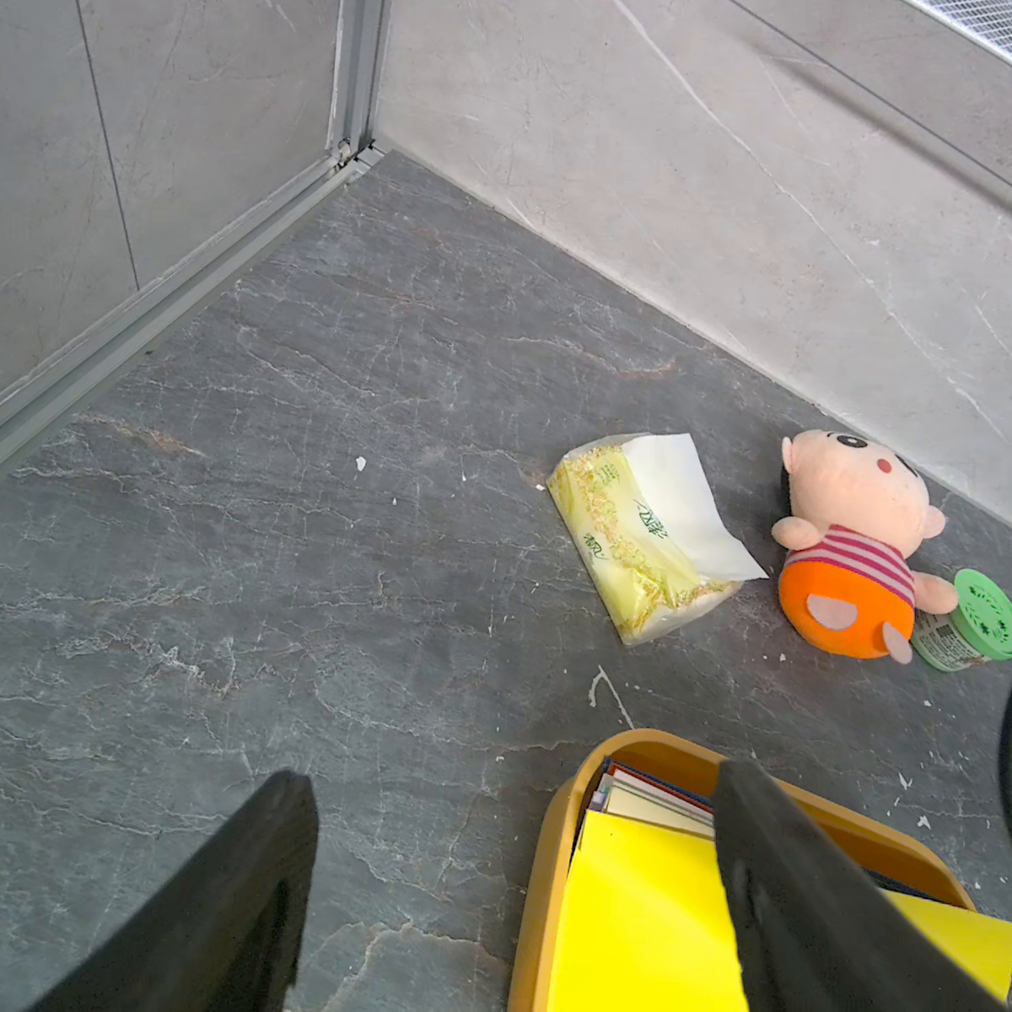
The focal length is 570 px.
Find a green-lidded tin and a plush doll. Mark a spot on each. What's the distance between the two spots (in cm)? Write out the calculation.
Green-lidded tin: at (968, 637), depth ≈ 43.7 cm
Plush doll: at (862, 518), depth ≈ 42.0 cm
Difference in the image plane ≈ 12.8 cm
Depth difference = 43.7 - 42.0 = 1.7 cm
Distance = sqrt(difference in the image plane^2 + depth difference^2) = sqrt(12.8^2 + 1.7^2) = 12.9 cm
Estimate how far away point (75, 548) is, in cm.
29.9
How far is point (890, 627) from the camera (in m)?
0.386
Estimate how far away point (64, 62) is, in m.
0.308
